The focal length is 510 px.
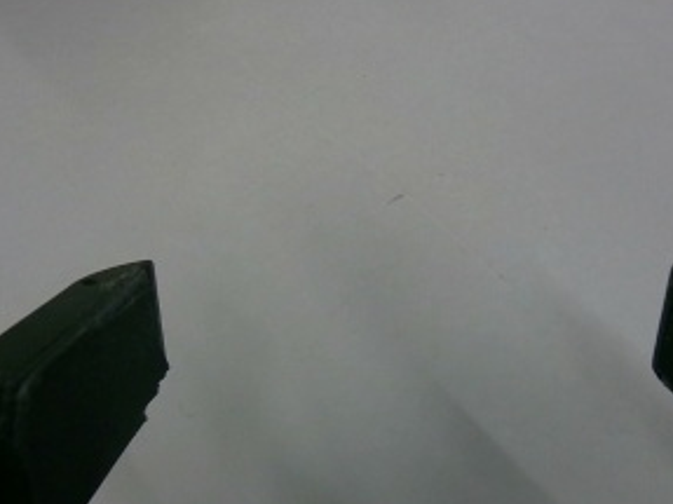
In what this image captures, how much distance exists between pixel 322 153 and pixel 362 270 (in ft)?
0.164

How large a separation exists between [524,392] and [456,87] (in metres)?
0.123

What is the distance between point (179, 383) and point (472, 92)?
15.1 cm

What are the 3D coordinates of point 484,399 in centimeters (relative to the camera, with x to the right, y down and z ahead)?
(3.9, 3.9, 13.3)

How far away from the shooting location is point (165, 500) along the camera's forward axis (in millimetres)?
122

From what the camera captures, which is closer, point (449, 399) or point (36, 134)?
point (449, 399)

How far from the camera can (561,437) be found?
0.420 feet

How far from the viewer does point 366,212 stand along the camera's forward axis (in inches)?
6.55

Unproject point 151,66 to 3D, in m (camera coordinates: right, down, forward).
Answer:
(-0.075, -0.075, 0.210)

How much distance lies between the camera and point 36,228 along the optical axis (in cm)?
16.4

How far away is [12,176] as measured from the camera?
0.580ft

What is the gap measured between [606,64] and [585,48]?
0.042 ft

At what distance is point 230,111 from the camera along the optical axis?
0.636 feet

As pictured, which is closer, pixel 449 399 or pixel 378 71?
pixel 449 399

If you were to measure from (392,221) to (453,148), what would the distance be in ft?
0.133

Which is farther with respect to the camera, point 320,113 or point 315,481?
point 320,113

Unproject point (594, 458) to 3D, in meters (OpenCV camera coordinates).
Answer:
(0.065, 0.052, 0.125)

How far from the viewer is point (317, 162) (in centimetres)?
17.9

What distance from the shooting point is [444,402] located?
0.438 feet

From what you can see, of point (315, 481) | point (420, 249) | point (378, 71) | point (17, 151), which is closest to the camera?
point (315, 481)

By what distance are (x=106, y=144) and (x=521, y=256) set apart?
0.484 ft

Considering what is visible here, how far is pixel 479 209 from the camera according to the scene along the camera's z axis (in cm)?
16.7

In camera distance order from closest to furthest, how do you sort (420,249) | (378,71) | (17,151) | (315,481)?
(315,481) → (420,249) → (17,151) → (378,71)
